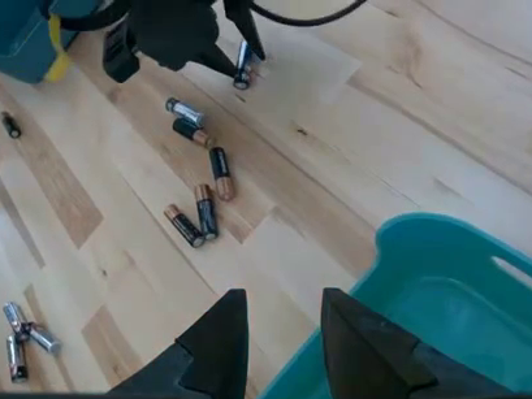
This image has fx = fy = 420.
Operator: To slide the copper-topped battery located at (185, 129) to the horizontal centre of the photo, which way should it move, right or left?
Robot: Right.
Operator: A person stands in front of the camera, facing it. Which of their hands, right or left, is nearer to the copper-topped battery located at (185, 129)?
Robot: Right.
